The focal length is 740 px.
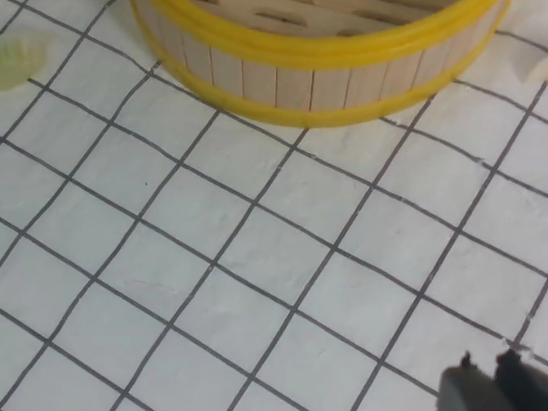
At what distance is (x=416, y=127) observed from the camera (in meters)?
0.412

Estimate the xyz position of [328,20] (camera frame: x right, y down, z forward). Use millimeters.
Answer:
(29, -99, 408)

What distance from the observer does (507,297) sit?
14.59 inches

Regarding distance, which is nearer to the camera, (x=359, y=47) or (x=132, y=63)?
(x=359, y=47)

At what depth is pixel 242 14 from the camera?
1.348ft

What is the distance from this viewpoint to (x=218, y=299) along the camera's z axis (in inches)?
14.58

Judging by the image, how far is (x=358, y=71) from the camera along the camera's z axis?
1.214 ft

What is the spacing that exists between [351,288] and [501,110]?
13.0 cm

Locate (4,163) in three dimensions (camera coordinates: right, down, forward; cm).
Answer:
(-15.1, -2.4, 40.6)

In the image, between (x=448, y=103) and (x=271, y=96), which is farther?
(x=448, y=103)

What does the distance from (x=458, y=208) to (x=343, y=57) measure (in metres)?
0.099

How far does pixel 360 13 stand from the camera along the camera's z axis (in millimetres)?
409

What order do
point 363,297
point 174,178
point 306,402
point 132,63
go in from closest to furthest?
point 306,402 < point 363,297 < point 174,178 < point 132,63

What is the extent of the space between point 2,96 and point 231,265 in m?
0.173

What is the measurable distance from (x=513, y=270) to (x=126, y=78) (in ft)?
0.767

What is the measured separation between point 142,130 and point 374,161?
0.421ft

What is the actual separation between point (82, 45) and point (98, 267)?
0.469 feet

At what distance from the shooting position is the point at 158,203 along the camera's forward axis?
1.291 feet

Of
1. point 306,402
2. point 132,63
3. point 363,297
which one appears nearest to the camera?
point 306,402

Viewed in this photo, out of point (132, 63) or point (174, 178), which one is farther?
point (132, 63)

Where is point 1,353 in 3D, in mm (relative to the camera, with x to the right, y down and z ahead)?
(-137, 74, 359)

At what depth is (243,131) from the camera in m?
0.412

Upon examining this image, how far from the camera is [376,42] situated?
1.167 feet
